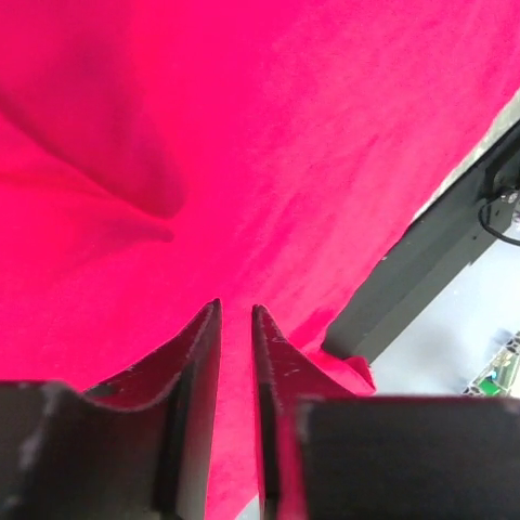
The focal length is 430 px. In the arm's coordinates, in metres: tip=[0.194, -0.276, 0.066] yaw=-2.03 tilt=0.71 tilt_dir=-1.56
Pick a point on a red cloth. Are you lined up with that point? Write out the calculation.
Red cloth: pixel (126, 163)
Going straight down, the gripper lands at: (165, 248)
Offset right in the picture: about -0.012 m
Offset up in the picture: about 0.042 m
Picture right, in the arm's axes = (cos(yaw), sin(yaw)) = (cos(-2.03), sin(-2.03)) = (-0.443, -0.896)
Picture up, in the arm's axes = (-sin(yaw), cos(yaw)) = (0.896, -0.443)
Move = offset right * picture right + offset up * picture up = -0.012 * (-0.443, -0.896) + 0.042 * (0.896, -0.443) = (0.043, -0.008) m
Goal = tip + move = (0.194, -0.276) + (0.043, -0.008) = (0.237, -0.284) m
Length of the move = sqrt(0.043^2 + (-0.008)^2) = 0.044 m
Lined up (within 0.02 m)? 0.044 >= 0.02, so no
